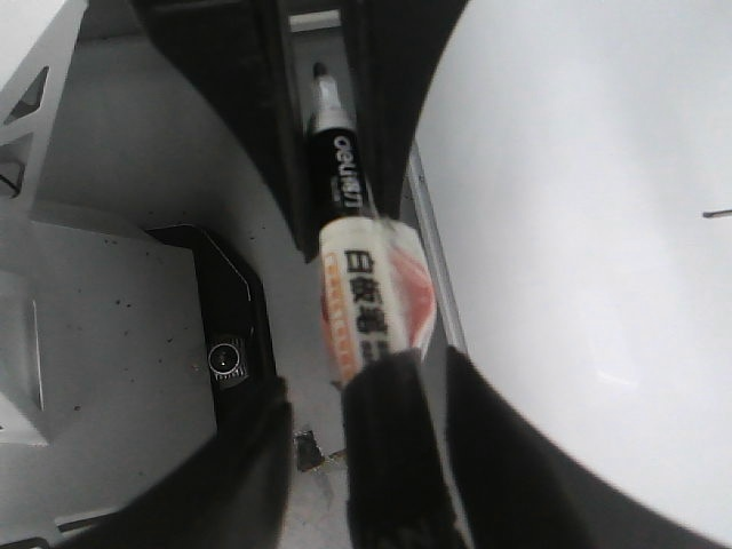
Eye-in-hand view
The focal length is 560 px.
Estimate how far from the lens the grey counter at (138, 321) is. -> Looks like 0.716 m.
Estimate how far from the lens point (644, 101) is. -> Looks like 0.325 m.
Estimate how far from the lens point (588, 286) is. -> Looks like 0.354 m.
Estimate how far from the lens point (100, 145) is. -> Looks like 1.148 m.
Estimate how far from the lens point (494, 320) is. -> Looks like 0.414 m.
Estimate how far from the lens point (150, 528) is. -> Looks like 0.065 m.
